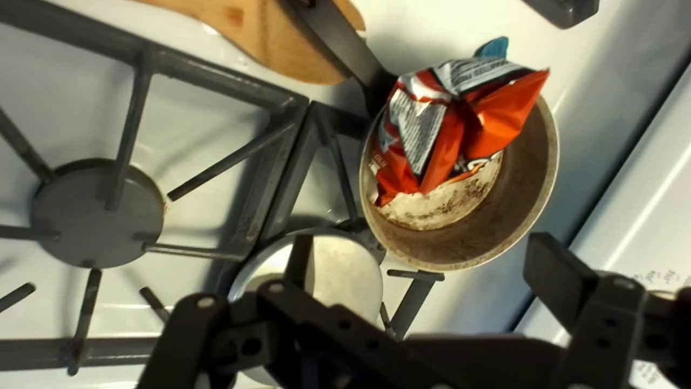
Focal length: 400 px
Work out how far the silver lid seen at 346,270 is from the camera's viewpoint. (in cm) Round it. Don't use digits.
Thirty-six centimetres.
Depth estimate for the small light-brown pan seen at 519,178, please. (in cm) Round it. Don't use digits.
Thirty-six centimetres.
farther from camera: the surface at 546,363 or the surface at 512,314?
The surface at 512,314.
